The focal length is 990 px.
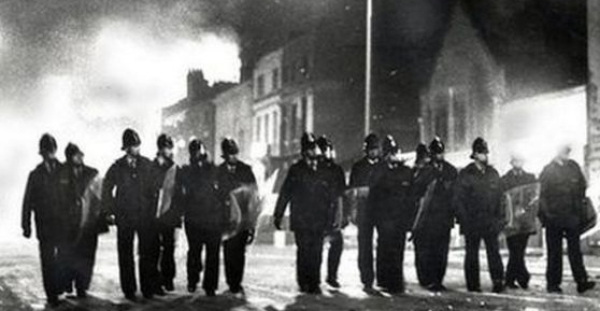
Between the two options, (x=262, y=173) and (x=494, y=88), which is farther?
(x=262, y=173)

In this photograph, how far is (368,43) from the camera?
32.7 meters

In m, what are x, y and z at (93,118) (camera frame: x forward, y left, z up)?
(74.72, 15.63, 2.76)

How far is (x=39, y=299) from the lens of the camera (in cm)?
1234

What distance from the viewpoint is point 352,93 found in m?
56.1

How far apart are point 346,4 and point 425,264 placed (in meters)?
45.0

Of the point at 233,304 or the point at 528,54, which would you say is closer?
the point at 233,304

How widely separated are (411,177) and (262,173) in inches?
1862

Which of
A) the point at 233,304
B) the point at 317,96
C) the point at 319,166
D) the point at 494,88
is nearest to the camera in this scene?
the point at 233,304

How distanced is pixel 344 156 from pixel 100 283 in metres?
41.1

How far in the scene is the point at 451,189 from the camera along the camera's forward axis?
13.9 meters

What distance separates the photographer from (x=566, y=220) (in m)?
13.7

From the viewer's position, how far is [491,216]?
13.6 metres

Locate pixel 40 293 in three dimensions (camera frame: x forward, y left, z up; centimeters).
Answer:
(1336, 350, -186)

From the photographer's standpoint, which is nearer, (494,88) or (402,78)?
(494,88)

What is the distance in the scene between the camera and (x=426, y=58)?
56289mm

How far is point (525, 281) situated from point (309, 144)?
3.78 metres

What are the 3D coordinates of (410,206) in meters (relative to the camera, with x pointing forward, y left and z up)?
(13.79, -1.55, -0.71)

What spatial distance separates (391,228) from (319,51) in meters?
42.5

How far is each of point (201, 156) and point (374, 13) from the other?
43.1 metres

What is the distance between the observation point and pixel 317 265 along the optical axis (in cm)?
1321

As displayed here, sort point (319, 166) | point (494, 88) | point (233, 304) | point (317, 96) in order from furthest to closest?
point (317, 96) > point (494, 88) > point (319, 166) > point (233, 304)

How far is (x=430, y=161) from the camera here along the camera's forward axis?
14049mm
